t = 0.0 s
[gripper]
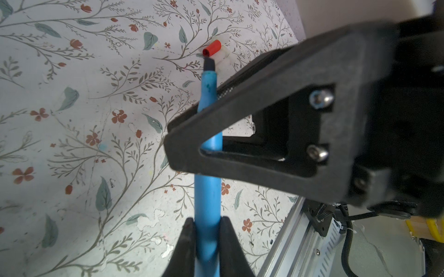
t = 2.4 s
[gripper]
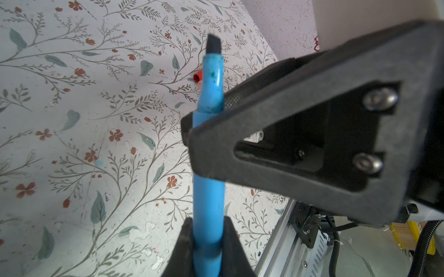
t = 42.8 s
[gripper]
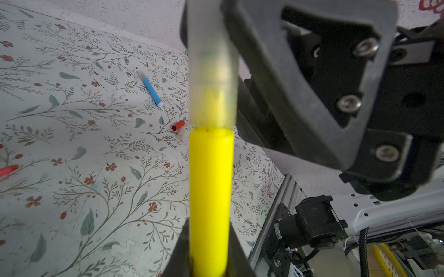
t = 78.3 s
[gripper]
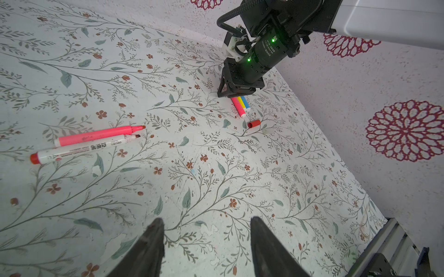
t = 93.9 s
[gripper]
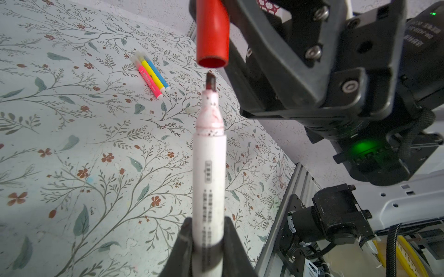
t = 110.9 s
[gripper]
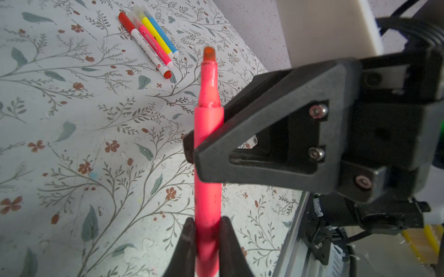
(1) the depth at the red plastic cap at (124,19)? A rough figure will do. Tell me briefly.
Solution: Approximately 30 cm.
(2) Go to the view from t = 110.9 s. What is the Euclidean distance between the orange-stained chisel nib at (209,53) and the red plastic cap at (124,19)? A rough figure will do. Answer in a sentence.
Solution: I'd say 31 cm.
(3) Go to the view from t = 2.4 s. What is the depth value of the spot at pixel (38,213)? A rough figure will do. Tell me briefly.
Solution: 15 cm, roughly.
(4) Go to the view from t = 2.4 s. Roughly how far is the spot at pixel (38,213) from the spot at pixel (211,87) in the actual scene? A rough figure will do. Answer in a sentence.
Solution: I'd say 21 cm.
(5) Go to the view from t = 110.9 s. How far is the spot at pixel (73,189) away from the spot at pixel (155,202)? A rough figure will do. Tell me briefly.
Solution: roughly 9 cm
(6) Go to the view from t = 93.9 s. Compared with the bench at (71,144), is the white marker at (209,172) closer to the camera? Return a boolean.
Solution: true
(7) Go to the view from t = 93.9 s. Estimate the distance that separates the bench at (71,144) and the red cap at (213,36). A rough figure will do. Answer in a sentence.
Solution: It's about 25 cm.
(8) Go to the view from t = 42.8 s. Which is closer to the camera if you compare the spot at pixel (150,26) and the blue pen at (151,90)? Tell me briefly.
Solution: Going with the blue pen at (151,90).
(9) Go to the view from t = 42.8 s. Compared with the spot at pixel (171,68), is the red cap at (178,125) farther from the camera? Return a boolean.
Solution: false
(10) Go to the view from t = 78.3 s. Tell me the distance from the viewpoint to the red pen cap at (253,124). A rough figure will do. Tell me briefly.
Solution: Looks like 42 cm.
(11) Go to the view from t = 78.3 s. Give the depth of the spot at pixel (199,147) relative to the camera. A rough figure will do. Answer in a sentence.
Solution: I'd estimate 32 cm.
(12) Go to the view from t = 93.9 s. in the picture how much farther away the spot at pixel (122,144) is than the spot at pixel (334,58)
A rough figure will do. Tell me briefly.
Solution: 17 cm.
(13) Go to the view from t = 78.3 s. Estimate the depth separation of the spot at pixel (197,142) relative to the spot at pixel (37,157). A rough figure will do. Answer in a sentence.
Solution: The spot at pixel (197,142) is 13 cm farther back.
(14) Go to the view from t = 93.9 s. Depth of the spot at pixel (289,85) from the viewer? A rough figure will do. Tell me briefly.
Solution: Somewhere near 9 cm.
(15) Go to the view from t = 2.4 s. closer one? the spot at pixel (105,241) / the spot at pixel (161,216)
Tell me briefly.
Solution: The spot at pixel (105,241), it seems.
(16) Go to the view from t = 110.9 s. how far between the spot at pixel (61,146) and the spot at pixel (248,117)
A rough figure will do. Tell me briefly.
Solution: Close to 21 cm.
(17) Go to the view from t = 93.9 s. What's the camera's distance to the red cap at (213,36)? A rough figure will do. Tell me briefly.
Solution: Close to 7 cm.
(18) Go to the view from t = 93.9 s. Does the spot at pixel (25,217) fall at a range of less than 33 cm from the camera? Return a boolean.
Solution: true
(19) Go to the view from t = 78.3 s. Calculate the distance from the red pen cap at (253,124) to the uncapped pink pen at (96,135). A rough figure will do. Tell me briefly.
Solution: 35 cm
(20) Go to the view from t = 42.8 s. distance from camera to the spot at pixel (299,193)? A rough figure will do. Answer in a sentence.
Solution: Its depth is about 61 cm.
